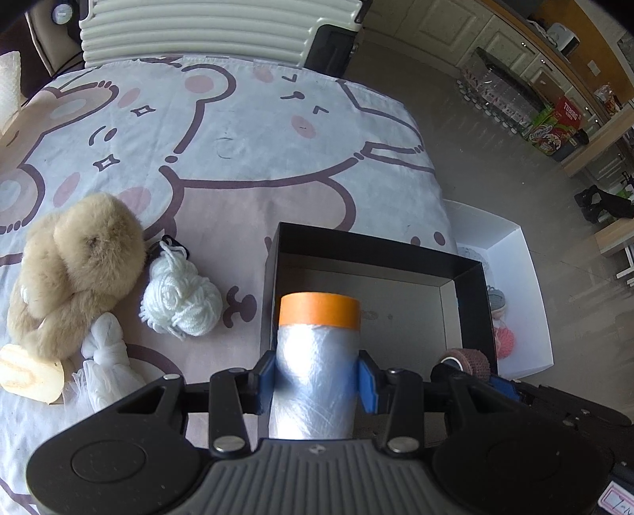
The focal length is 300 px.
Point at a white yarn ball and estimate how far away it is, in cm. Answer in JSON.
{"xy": [181, 303], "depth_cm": 19.2}
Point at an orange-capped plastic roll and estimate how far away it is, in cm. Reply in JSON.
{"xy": [316, 308], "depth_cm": 13.4}
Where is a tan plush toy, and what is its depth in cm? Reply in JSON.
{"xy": [84, 254], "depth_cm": 15.7}
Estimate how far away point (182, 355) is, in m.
0.220
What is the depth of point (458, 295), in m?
0.286
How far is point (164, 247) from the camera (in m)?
0.200
